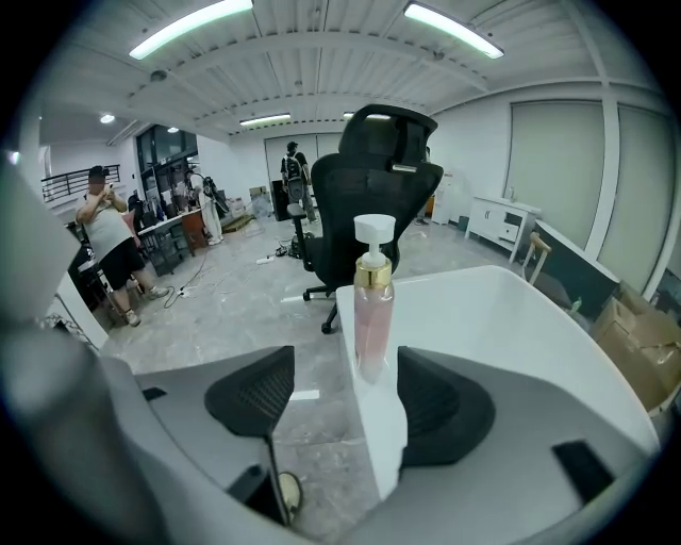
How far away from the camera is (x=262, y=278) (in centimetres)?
159.7

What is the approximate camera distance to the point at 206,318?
108.0cm

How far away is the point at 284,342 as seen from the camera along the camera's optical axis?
941 millimetres

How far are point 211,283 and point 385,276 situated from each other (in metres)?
2.07

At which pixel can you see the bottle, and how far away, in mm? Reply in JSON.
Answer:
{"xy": [371, 309], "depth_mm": 159}

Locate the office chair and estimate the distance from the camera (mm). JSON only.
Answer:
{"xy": [379, 192], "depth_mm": 490}

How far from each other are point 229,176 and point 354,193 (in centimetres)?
579.8

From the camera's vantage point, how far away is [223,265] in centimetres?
190.2

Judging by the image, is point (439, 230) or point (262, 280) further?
point (439, 230)

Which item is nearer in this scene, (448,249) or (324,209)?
(324,209)

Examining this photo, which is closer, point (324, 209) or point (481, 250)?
point (324, 209)

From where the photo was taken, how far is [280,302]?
49.72 inches

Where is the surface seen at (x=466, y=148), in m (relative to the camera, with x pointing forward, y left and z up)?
(2.305, -2.495, 2.485)

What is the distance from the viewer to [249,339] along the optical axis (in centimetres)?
95.2

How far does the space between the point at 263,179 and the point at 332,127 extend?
2.74 metres

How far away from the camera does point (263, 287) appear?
1.45 m

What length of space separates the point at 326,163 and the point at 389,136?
201 mm

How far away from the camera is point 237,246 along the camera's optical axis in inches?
98.43

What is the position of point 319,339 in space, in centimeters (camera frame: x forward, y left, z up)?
(96.4, 15.0, -43.0)
